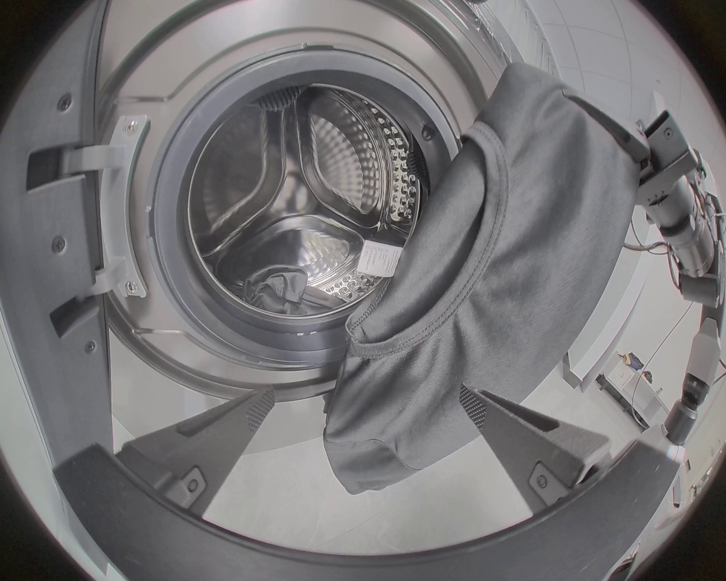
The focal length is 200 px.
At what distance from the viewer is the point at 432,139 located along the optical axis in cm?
16.9

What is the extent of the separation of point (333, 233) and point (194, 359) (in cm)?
40.4

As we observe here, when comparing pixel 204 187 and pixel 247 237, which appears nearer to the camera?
pixel 204 187

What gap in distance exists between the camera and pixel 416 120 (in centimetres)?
15.5

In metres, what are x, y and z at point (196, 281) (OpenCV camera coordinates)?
(-0.159, -0.008, 0.152)

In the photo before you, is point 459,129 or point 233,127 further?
point 233,127

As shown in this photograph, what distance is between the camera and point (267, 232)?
0.391 meters

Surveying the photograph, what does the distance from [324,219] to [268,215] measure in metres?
0.126

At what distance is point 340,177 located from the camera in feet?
1.370

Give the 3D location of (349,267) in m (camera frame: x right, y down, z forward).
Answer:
(-0.038, -0.063, 0.546)

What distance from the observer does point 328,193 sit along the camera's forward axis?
41.0cm

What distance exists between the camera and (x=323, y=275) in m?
0.540

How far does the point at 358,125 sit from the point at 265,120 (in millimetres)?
199

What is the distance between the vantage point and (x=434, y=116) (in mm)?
138

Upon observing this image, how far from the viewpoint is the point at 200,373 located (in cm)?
16.4

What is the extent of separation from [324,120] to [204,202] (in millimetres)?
295

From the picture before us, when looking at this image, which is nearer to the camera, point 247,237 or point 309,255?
point 247,237
